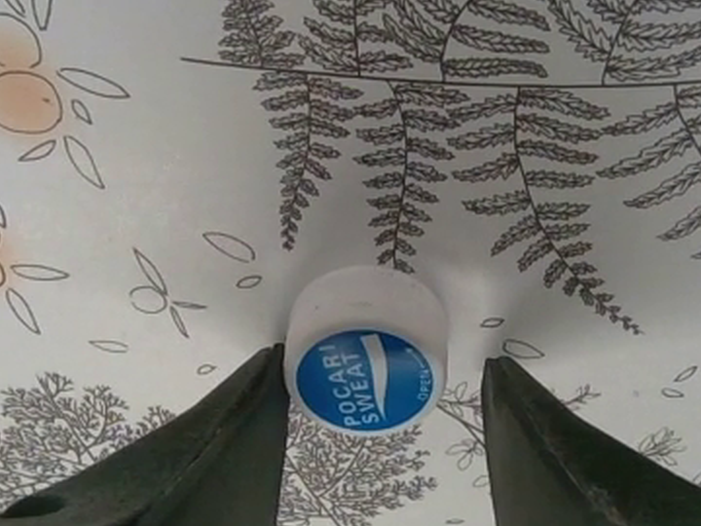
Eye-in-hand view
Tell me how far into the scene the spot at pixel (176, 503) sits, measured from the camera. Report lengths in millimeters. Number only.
76
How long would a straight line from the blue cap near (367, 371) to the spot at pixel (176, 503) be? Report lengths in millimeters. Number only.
61
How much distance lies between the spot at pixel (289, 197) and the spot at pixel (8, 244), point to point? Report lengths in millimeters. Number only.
53
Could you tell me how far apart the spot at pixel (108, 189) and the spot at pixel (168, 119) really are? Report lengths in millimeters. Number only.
18
